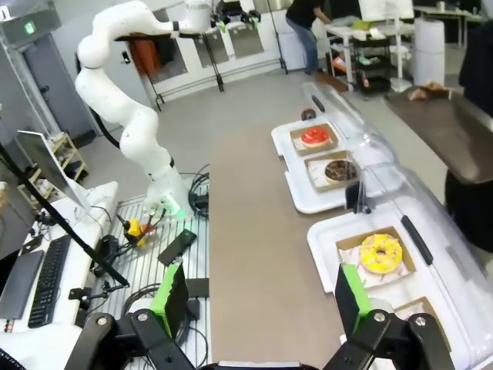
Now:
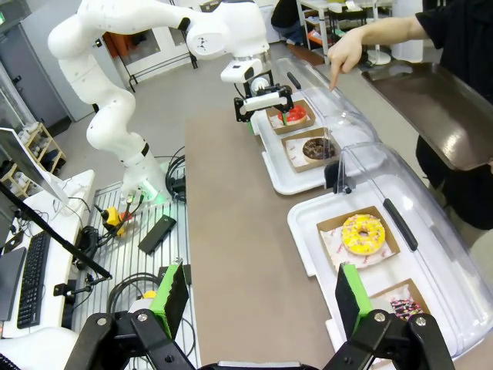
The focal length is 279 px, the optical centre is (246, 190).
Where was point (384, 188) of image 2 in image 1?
[403, 209]
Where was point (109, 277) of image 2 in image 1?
[127, 285]
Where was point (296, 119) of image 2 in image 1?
[319, 141]
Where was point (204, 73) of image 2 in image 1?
[230, 96]
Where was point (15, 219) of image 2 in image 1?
[35, 223]
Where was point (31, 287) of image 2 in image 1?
[46, 288]
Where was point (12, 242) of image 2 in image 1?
[28, 246]
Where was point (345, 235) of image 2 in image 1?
[363, 254]
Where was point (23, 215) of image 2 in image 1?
[45, 219]
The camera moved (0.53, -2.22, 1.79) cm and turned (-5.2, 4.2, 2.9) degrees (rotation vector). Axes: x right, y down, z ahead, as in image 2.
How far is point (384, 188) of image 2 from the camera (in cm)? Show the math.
Same point in image 1: (403, 209)
Lens distortion: too large to triangulate
Estimated depth ≈ 62.2 cm
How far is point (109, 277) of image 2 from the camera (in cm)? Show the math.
Same point in image 1: (127, 285)
Lens distortion: too large to triangulate
Estimated depth ≈ 73.2 cm
